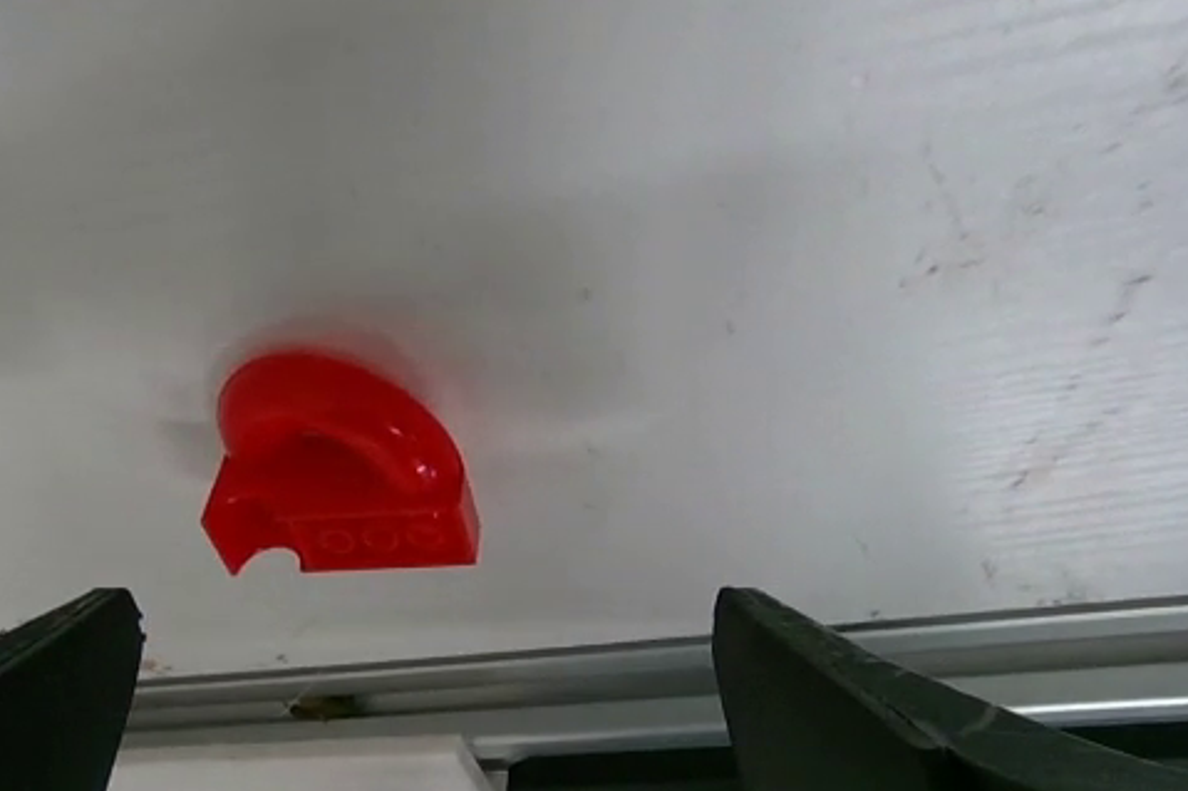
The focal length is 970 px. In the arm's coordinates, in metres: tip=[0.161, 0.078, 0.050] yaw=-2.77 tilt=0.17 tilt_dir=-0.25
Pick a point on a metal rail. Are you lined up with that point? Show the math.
Metal rail: at (1152, 660)
Spot straight below the gripper: (440, 501)
Error right in the image ≈ 0.149 m
Error up in the image ≈ -0.054 m
Image right, in the arm's axes = (cos(yaw), sin(yaw)) = (cos(-2.77), sin(-2.77)) = (-0.932, -0.363)
Image up, in the arm's axes = (-sin(yaw), cos(yaw)) = (0.363, -0.932)
Move = error right × image right + error up × image up = 0.149 × (-0.932, -0.363) + (-0.054) × (0.363, -0.932) = (-0.158, -0.004) m
New position = tip + move = (0.161, 0.078) + (-0.158, -0.004) = (0.003, 0.074) m
Length of the move = √((-0.158)² + (-0.004)²) = 0.158 m
Lined up (within 0.02 m)? 0.158 ≥ 0.02, so no
